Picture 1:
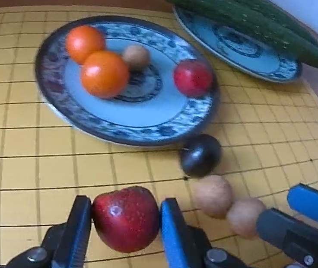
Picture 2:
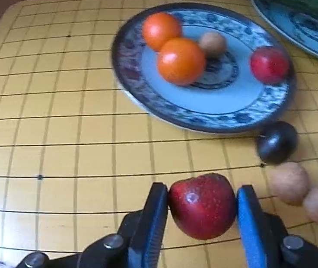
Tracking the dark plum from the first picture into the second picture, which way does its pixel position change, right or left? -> Right
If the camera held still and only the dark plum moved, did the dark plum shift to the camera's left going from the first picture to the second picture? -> No
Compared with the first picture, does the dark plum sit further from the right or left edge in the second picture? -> Left
